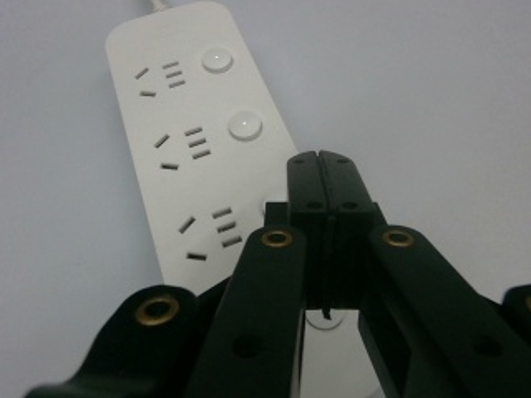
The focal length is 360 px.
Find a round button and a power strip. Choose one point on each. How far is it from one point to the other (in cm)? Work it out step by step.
Round button: pixel (244, 123), depth ≈ 16.1 cm
Power strip: pixel (209, 143), depth ≈ 15.8 cm
Difference across the image ≈ 1.8 cm
Depth difference = 16.1 - 15.8 = 0.3 cm
Distance = √(difference across the image² + depth difference²) = √(1.8² + 0.3²) = 1.8 cm
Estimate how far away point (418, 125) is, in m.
0.198
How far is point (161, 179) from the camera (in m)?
0.152
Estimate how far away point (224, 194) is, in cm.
14.8
